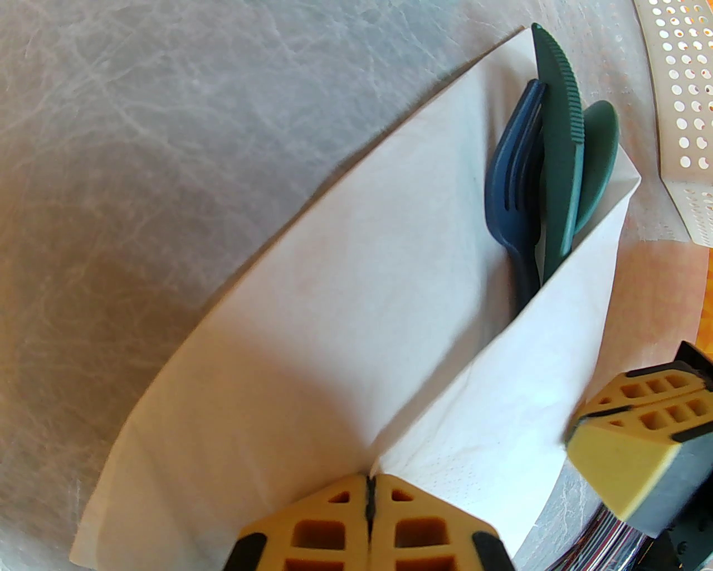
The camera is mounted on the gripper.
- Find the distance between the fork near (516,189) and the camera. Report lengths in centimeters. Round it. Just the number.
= 9
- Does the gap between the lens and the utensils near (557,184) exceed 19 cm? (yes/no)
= No
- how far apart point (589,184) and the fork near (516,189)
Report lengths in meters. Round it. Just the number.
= 0.02
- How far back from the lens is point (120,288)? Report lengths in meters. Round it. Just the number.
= 0.06
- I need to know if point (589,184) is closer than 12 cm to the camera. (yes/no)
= Yes
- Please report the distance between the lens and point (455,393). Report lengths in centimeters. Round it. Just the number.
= 9
